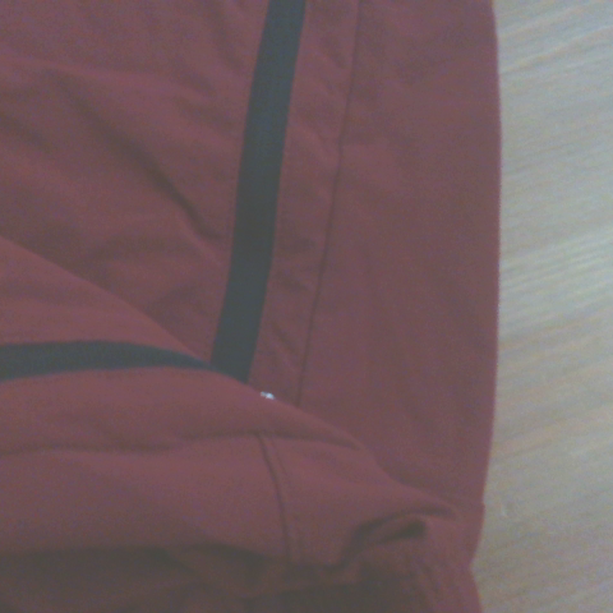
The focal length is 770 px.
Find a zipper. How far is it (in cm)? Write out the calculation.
Pixel: (267, 114)
Edge pixels: (237, 185), (278, 191)
Span in the image = sqrt((278 - 237)^2 + (191 - 185)^2) = 41 px
Physical span: about 1.0 cm
Depth = focal length * physical span / span in the image = 770 * 1.0 / 41 = 18.8 cm
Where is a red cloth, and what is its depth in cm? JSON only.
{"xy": [51, 143], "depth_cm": 19.8}
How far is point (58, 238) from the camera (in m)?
0.191
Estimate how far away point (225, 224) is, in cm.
19.5
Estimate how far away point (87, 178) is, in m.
0.197
